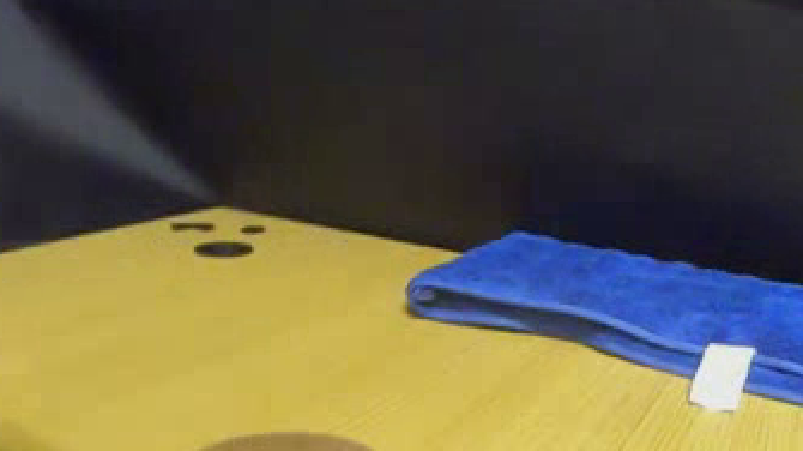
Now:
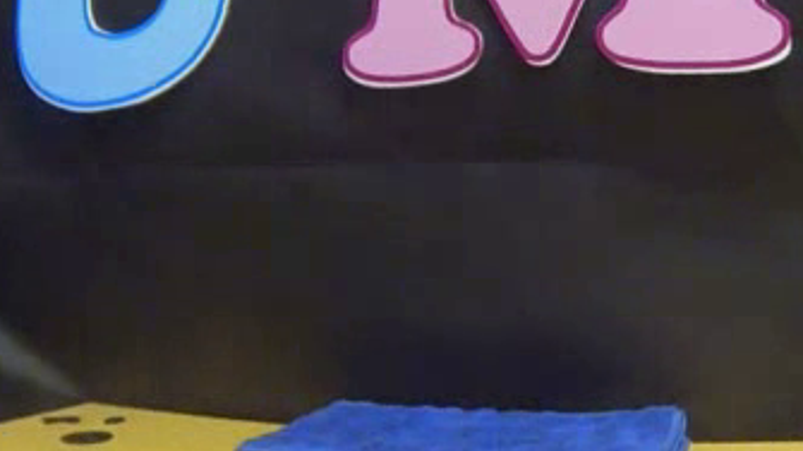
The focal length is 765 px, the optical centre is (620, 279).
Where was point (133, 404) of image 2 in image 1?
[278, 214]
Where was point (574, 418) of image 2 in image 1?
[781, 289]
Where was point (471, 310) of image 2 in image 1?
[693, 160]
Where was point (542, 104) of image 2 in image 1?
out of view
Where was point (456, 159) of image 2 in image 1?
out of view
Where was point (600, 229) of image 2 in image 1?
out of view
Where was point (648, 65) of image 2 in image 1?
out of view
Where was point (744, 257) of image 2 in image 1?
out of view
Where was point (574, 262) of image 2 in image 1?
out of view
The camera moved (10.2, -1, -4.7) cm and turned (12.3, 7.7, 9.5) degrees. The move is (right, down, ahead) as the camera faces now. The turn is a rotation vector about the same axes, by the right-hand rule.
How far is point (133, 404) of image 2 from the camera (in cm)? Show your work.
Match in image 1: (278, 214)
Lens distortion: too large to triangulate
Depth ≈ 74.2 cm
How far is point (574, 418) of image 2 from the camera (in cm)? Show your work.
Match in image 1: (781, 289)
Lens distortion: too large to triangulate
Depth ≈ 68.2 cm
